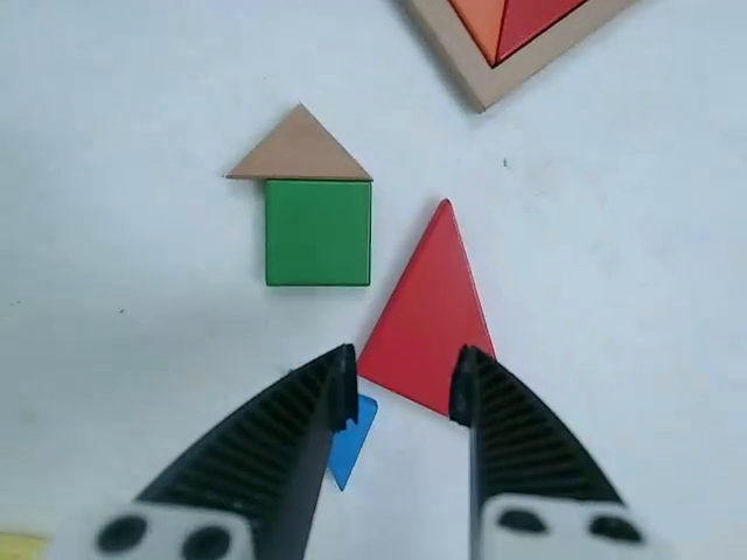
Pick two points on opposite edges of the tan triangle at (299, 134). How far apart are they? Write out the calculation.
Physical size ≈ 2.5 cm
Edge pixels: (299, 104), (299, 179)
Size in pixels = 179 − 104 = 75 px
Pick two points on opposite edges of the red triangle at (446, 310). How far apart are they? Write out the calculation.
Physical size ≈ 3.8 cm
Edge pixels: (397, 284), (488, 332)
Size in pixels = √((488 − 397)² + (332 − 284)²) = 103 px
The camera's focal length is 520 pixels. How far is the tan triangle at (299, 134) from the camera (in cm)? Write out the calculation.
Distance from the camera = focal length × physical size / size in pixels = 520 × 2.5 / 75 = 17.3 cm
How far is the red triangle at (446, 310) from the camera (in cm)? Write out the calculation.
Distance from the camera = focal length × physical size / size in pixels = 520 × 3.8 / 103 = 19.2 cm
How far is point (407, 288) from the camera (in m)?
0.184
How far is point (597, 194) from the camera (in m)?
0.193
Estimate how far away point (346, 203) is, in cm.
17.7
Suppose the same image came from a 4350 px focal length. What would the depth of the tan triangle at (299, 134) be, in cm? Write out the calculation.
Distance from the camera = focal length × physical size / size in pixels = 4350 × 2.5 / 75 = 145.0 cm
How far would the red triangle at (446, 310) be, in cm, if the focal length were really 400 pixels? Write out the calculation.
Distance from the camera = focal length × physical size / size in pixels = 400 × 3.8 / 103 = 14.8 cm
